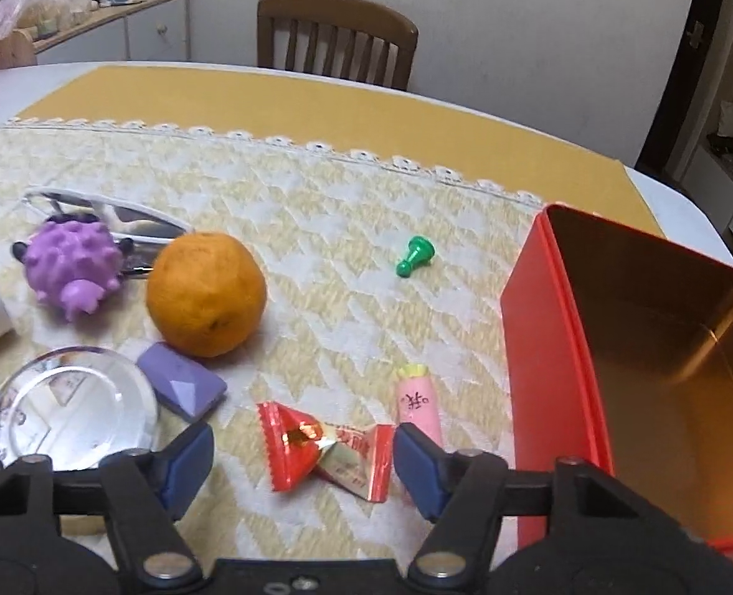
Query: What depth does the camera see the open red tin at (547, 373) at?
(a) 343 millimetres
(b) 183 millimetres
Result: (b) 183 millimetres
Query: What depth does the camera see the pink tube at (418, 404) at?
(a) 387 millimetres
(b) 189 millimetres
(c) 794 millimetres
(d) 1628 millimetres
Result: (b) 189 millimetres
Query: What depth does the camera see the red candy wrapper at (326, 454) at?
(a) 303 millimetres
(b) 163 millimetres
(c) 88 millimetres
Result: (b) 163 millimetres
Query: What depth does the camera see point (198, 456) at?
(a) 401 millimetres
(b) 216 millimetres
(c) 745 millimetres
(d) 116 millimetres
Result: (d) 116 millimetres
Query: What depth does the camera see point (7, 0) at?
(a) 961 millimetres
(b) 463 millimetres
Result: (b) 463 millimetres
Query: What depth does the camera see point (558, 22) at?
(a) 1775 millimetres
(b) 3352 millimetres
(c) 939 millimetres
(d) 6333 millimetres
Result: (c) 939 millimetres
Query: I'd like the distance from the camera to point (441, 355).
(a) 108 millimetres
(b) 492 millimetres
(c) 1050 millimetres
(d) 231 millimetres
Result: (d) 231 millimetres
Query: What's the camera depth reading for point (169, 394)?
(a) 96 millimetres
(b) 53 millimetres
(c) 173 millimetres
(d) 30 millimetres
Result: (c) 173 millimetres
